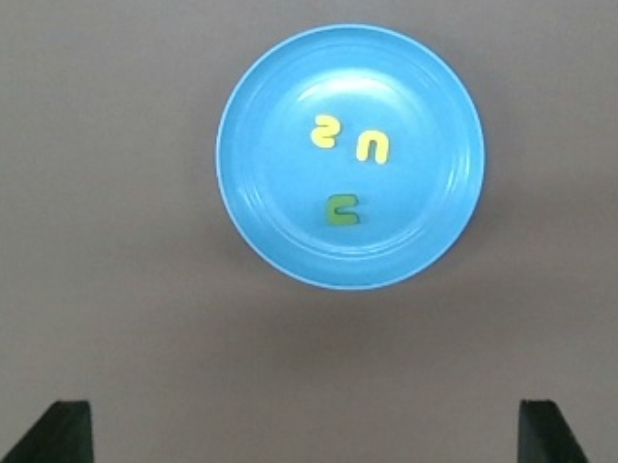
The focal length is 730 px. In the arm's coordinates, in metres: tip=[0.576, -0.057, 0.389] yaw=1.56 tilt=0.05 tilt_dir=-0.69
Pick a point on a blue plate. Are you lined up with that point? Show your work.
Blue plate: pixel (350, 152)
Where the gripper would land: (356, 159)
Offset right in the picture ≈ -0.005 m
Offset up in the picture ≈ 0.005 m
Picture right, in the arm's axes = (cos(yaw), sin(yaw)) = (cos(1.56), sin(1.56)) = (0.011, 1.000)
Picture up, in the arm's axes = (-sin(yaw), cos(yaw)) = (-1.000, 0.011)
Move = offset right · picture right + offset up · picture up = -0.005 · (0.011, 1.000) + 0.005 · (-1.000, 0.011) = (-0.005, -0.005) m
New position = tip + move = (0.576, -0.057) + (-0.005, -0.005) = (0.571, -0.062) m
Length of the move = √((-0.005)² + (-0.005)²) = 0.007 m
Lined up (within 0.02 m)? 0.007 < 0.02, so yes
